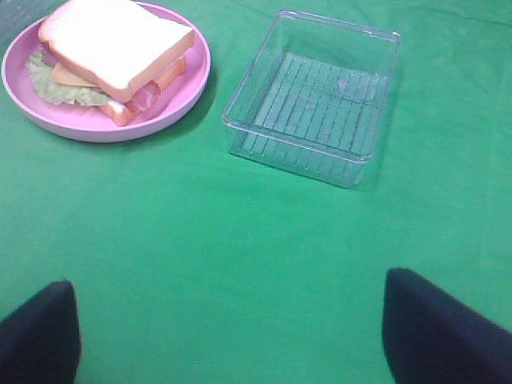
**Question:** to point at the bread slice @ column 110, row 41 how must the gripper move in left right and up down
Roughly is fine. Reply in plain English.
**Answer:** 10 centimetres to the left and 2 centimetres up, then it's aligned.

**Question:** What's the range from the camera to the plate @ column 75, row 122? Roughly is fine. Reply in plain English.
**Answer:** Roughly 48 centimetres.

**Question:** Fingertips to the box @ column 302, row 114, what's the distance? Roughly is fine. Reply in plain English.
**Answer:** 41 centimetres from the fingertips.

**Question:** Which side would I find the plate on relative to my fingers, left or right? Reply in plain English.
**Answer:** Pretty sure it's left.

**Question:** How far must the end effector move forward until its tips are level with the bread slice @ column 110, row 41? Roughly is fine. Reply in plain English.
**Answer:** About 40 centimetres.

